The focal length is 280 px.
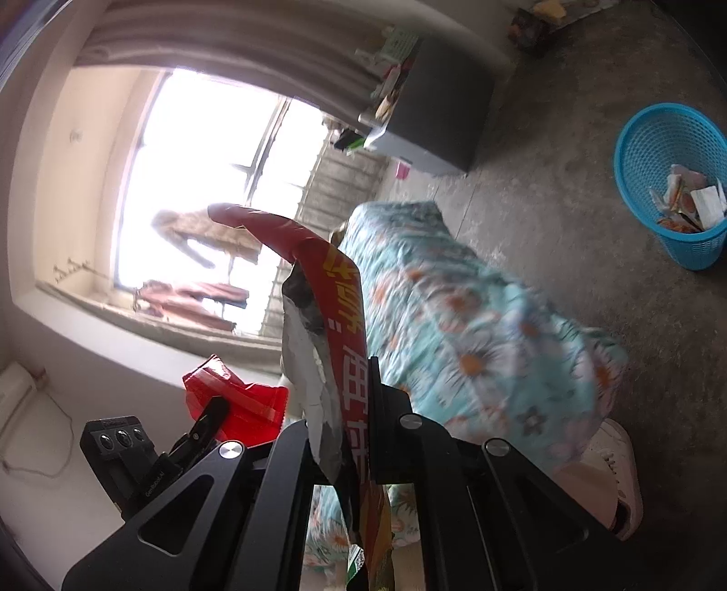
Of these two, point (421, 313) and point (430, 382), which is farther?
point (421, 313)

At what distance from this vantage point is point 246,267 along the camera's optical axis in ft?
7.931

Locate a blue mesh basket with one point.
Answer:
(635, 149)

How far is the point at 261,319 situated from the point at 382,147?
6.705 feet

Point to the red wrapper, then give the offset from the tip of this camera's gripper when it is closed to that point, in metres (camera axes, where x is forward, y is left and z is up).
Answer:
(241, 400), offset (0.068, 0.095, -0.042)

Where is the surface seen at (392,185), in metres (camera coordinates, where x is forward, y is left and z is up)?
(1.954, -0.242, 0.862)

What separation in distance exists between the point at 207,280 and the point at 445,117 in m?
2.262

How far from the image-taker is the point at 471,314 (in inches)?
8.11

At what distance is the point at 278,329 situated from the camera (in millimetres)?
2723

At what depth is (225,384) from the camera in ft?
0.664

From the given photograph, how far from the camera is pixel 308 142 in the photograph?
81.68 inches

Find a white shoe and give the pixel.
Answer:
(618,463)

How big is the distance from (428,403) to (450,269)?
0.527ft

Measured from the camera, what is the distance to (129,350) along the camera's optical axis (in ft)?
3.774

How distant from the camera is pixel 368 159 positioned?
2.225 metres

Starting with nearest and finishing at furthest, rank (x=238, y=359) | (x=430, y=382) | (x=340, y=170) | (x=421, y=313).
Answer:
(x=430, y=382) → (x=421, y=313) → (x=238, y=359) → (x=340, y=170)

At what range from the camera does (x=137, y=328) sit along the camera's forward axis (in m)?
1.326

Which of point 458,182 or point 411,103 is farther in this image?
point 458,182

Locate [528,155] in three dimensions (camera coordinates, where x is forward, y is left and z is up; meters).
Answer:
(0.716, -0.561, 0.486)

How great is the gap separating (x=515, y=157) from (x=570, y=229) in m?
0.403
